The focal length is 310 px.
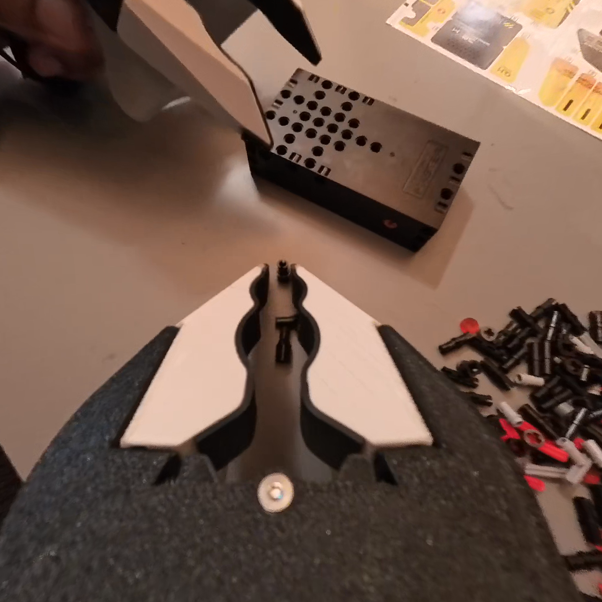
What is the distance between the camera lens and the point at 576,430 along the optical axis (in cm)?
13.9

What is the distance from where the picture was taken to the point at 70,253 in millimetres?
159

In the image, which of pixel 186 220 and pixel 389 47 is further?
pixel 389 47

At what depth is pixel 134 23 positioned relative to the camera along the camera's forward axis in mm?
100

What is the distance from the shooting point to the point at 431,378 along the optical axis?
8.1 centimetres

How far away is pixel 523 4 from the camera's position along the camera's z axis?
8.69 inches

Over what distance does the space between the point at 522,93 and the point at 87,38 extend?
24.0 cm

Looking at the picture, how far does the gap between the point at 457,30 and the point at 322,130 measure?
0.14 meters

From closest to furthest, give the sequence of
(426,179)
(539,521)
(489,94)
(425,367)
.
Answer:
(539,521), (425,367), (426,179), (489,94)

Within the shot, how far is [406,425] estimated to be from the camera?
0.227ft

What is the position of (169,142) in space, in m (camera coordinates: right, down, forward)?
(-0.080, -0.095, 0.181)

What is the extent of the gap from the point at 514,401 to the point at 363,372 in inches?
4.32

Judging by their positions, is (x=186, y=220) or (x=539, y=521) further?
(x=186, y=220)

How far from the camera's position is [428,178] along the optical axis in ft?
0.50

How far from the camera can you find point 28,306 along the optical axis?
0.495 feet

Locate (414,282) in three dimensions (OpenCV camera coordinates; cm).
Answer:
(5.8, -1.0, 16.3)

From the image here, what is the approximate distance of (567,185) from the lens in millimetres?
182

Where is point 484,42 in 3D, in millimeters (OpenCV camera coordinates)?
(121, -171, 210)

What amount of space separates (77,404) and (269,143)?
0.15 meters

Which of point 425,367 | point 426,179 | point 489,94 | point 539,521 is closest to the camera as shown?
point 539,521

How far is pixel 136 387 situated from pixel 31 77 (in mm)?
233

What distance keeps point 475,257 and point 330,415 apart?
139 mm

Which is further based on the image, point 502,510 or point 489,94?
point 489,94
